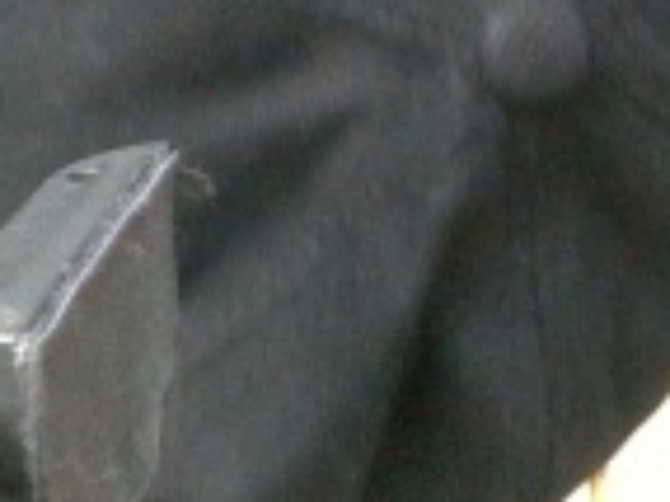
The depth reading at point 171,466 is 0.173 m.
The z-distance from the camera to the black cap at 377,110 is 0.153 m.
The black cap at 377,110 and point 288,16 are 0.020 m apart.
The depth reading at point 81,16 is 0.157 m.
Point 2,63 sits 0.164 m from the camera.
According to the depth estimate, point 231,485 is 0.167 m from the camera.
